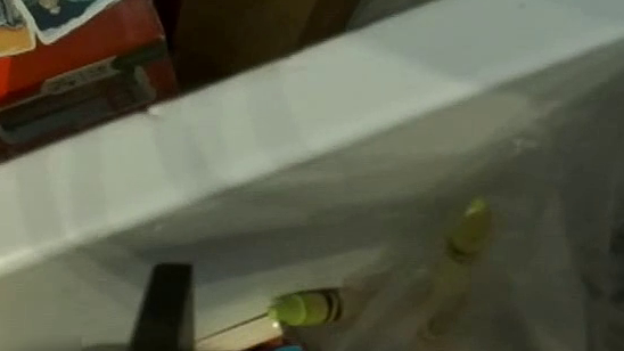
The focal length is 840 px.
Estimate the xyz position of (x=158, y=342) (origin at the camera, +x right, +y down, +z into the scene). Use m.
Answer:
(-0.023, 0.025, 0.124)

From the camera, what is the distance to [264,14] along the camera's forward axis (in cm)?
54.4

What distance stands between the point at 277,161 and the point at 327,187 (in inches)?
0.72

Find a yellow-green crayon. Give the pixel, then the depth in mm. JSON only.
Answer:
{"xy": [310, 305], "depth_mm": 219}

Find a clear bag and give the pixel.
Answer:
[538, 304]

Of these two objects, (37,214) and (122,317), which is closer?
(37,214)

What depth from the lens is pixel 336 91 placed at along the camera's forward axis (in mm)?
149

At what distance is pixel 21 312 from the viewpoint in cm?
15.9

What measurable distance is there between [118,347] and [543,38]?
12.1 centimetres

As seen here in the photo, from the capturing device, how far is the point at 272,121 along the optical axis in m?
0.15

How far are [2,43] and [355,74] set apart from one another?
0.22 m

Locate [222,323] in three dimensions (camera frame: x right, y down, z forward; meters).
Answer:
(-0.024, 0.039, 0.216)

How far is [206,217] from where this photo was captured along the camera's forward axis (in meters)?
0.15

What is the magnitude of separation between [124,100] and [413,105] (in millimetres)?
260

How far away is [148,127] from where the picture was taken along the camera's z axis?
14.8 cm

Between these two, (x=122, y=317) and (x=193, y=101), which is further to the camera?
(x=122, y=317)

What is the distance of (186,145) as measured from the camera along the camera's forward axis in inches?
5.78

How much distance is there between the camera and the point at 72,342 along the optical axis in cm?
18.7

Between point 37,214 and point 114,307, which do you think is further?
point 114,307
